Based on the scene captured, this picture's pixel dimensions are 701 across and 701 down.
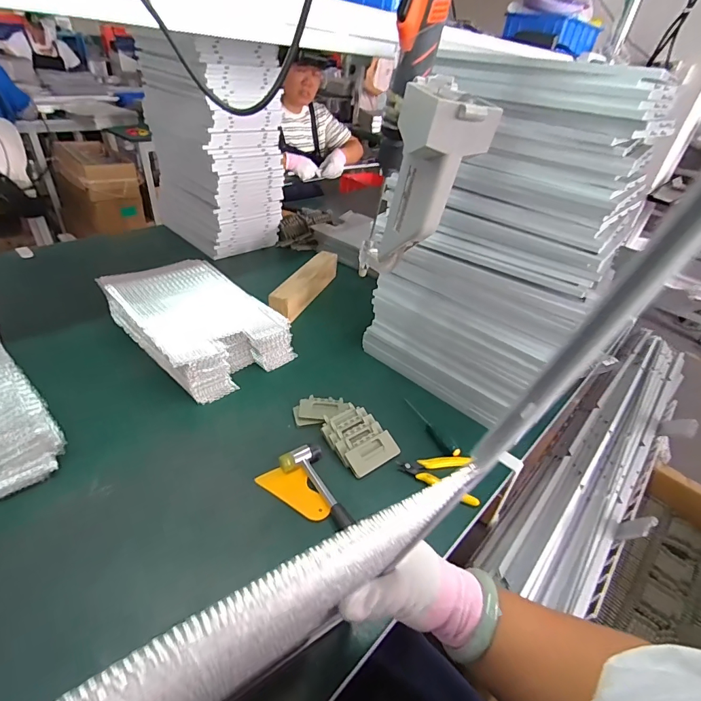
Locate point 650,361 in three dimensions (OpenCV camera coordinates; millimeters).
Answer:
(849, 32, 1136)

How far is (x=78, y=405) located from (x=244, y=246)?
0.645 m

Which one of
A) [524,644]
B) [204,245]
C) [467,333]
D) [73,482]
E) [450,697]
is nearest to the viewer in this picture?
[524,644]

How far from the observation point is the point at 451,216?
61.4 cm

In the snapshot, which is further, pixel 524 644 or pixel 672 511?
pixel 672 511

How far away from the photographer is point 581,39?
4.057 feet

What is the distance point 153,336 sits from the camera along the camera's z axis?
0.651m

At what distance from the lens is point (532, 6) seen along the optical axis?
113.8 cm

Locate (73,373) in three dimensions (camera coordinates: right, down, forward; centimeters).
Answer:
(-45.6, 3.8, 65.9)

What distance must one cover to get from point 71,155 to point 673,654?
2.841 meters

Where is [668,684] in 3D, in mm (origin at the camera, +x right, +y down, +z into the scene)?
(192, 202, 243)

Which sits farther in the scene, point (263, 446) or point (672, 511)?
point (672, 511)

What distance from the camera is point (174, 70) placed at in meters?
0.884

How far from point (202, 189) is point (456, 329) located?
0.752 meters

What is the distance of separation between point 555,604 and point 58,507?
74.2 cm

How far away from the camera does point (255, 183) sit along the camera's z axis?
1.073 metres

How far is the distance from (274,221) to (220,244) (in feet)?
0.578

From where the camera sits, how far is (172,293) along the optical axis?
0.785 meters

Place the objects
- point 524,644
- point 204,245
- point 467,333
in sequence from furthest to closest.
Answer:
point 204,245
point 467,333
point 524,644

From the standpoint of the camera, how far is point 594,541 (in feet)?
2.286

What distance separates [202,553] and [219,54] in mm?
984

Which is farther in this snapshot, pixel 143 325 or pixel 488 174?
pixel 143 325

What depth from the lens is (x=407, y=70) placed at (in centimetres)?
36.4
